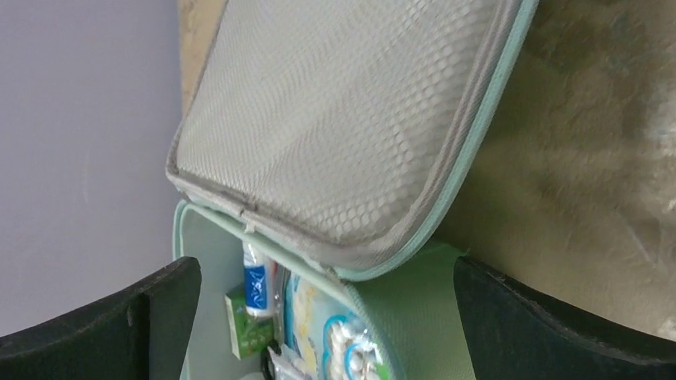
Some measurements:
Tell me how far the end effector's fingertips are from the kit seen at x=356, y=72.
Answer: approx. 8.0 cm
